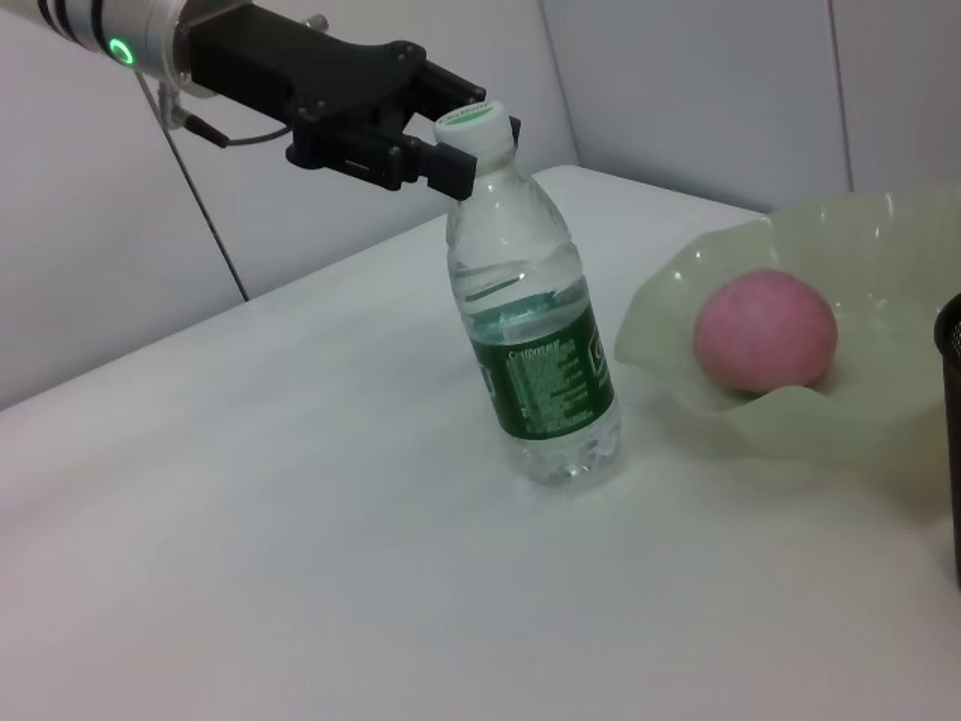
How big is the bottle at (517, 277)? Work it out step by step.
Actual size ≈ 18.3 cm
Edge pixels: (469, 107), (577, 486)
Size in pixels = sqrt((577 - 469)^2 + (486 - 107)^2) = 394 px
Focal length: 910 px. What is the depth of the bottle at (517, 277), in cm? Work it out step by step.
Depth = focal length * actual size / size in pixels = 910 * 18.3 / 394 = 42.3 cm
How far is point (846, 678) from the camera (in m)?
0.31
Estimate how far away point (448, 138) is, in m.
0.37
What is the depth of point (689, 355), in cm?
46.4
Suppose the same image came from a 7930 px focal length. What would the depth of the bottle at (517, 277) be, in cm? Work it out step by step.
Depth = focal length * actual size / size in pixels = 7930 * 18.3 / 394 = 368.3 cm
